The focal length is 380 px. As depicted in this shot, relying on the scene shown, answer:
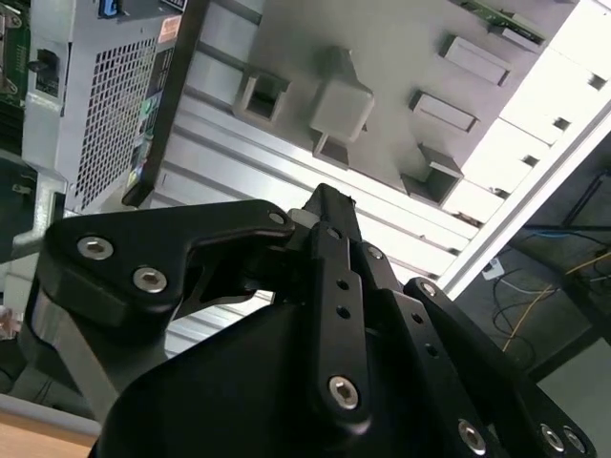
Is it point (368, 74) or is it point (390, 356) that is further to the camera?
point (368, 74)

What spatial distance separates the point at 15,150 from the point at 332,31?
12.19 inches

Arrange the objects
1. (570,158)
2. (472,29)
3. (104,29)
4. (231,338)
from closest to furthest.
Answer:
1. (231,338)
2. (104,29)
3. (472,29)
4. (570,158)

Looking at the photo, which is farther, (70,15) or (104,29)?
(104,29)

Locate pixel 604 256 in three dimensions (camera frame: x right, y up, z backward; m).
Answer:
(1.072, -0.107, -1.333)

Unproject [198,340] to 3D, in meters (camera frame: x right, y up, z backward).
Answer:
(-0.140, -0.151, -0.499)

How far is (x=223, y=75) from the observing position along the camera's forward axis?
327 mm

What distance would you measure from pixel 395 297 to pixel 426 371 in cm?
2.7

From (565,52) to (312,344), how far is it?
0.357 metres

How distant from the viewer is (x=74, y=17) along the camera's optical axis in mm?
158

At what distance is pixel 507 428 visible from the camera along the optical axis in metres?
0.085

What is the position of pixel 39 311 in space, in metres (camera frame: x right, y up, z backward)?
(-0.055, -0.018, -0.078)

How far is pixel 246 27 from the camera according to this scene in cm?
30.7

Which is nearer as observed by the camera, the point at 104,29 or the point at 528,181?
the point at 104,29

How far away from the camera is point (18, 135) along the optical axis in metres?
0.343

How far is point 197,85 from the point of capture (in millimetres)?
333

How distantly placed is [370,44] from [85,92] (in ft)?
0.703

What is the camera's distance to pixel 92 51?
182 mm

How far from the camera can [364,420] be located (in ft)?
0.205

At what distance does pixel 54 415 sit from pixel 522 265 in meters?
1.509

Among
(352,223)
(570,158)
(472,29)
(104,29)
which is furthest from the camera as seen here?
(570,158)

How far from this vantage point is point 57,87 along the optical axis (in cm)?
17.3

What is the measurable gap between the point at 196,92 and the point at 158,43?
7.4 cm
